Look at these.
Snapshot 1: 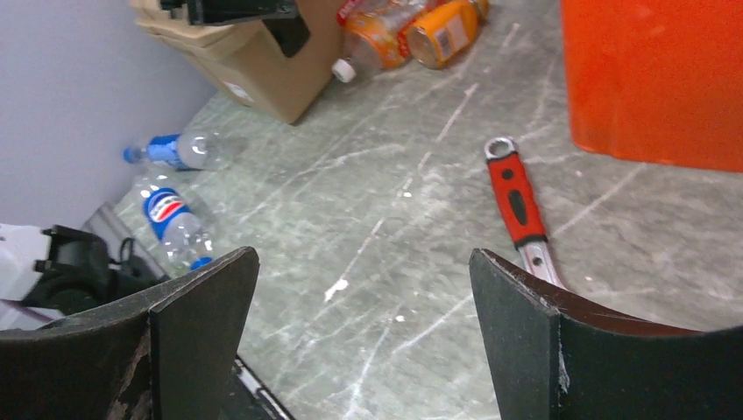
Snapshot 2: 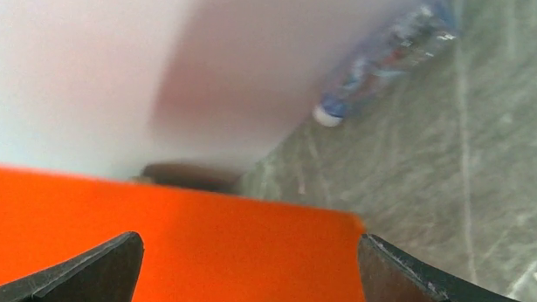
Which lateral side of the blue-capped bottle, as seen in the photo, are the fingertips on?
Left.
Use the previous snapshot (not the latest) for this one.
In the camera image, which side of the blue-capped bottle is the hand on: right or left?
Right.
